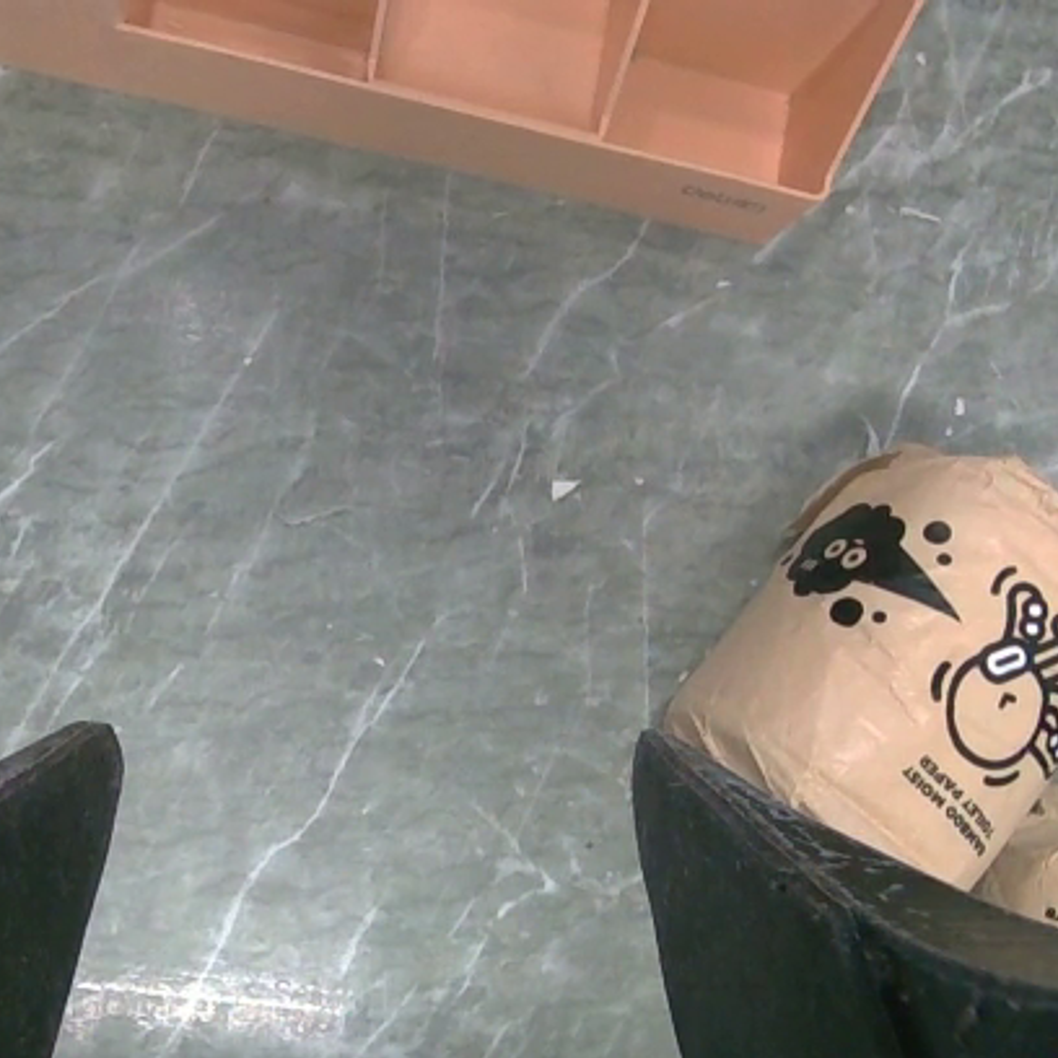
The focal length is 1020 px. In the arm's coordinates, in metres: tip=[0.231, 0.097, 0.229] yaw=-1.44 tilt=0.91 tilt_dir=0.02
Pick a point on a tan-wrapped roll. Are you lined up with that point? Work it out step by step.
Tan-wrapped roll: pixel (942, 628)
Going straight down, the gripper lands at: (339, 701)
Error right in the picture: about 0.171 m
Error up in the picture: about 0.024 m
Picture right, in the arm's axes = (cos(yaw), sin(yaw)) = (cos(-1.44), sin(-1.44)) = (0.130, -0.991)
Picture up, in the arm's axes = (-sin(yaw), cos(yaw)) = (0.991, 0.130)
Move = error right * picture right + error up * picture up = 0.171 * (0.130, -0.991) + 0.024 * (0.991, 0.130) = (0.046, -0.166) m
Goal = tip + move = (0.231, 0.097) + (0.046, -0.166) = (0.277, -0.069) m
Length of the move = sqrt(0.046^2 + (-0.166)^2) = 0.172 m
Lined up (within 0.02 m)? 0.172 >= 0.02, so no
